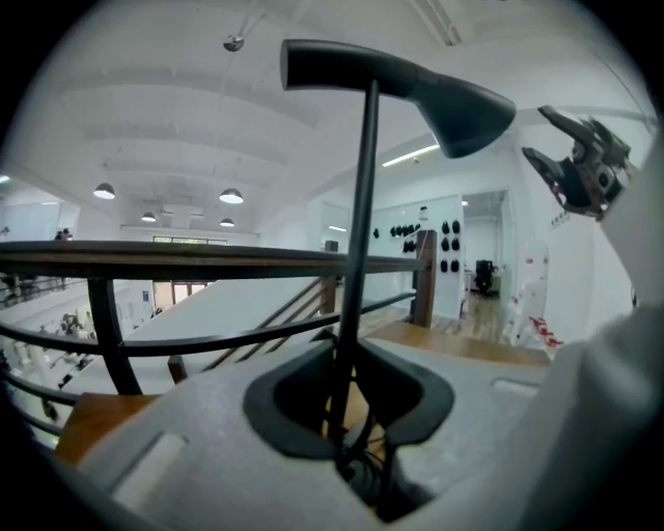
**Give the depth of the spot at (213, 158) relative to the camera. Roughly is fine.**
298 cm.

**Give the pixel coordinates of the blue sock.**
I don't see a blue sock.

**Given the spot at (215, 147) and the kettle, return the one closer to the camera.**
I'd need a view that shows the kettle, and this one doesn't.

